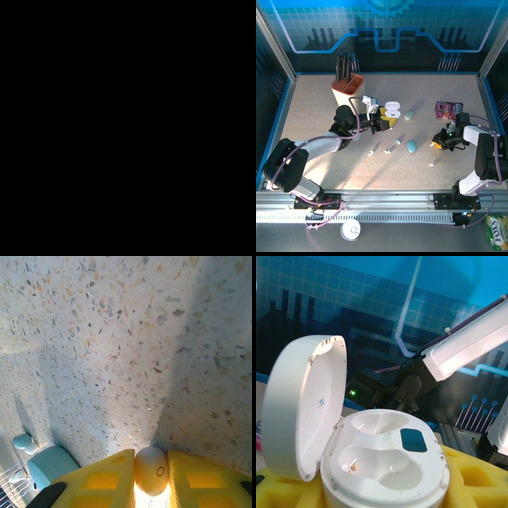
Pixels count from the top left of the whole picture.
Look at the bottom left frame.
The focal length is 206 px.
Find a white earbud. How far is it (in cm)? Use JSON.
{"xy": [149, 466], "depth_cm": 8.6}
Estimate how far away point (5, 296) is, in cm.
11.9
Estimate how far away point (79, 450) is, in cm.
15.2
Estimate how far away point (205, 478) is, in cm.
7.1
